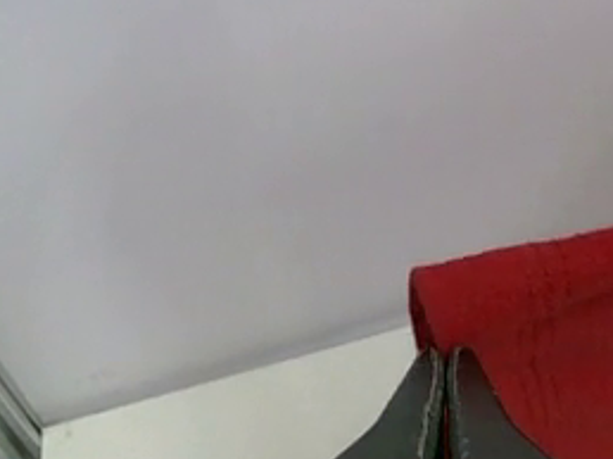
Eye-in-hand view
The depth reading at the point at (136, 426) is 821 mm.
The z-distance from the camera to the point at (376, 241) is 772 mm.
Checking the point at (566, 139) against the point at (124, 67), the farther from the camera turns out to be the point at (566, 139).
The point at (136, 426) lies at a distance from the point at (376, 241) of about 262 mm.
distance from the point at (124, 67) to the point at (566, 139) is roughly 342 mm
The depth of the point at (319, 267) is 782 mm.
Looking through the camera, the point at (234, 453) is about 778 mm away.
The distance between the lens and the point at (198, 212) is 723 mm.
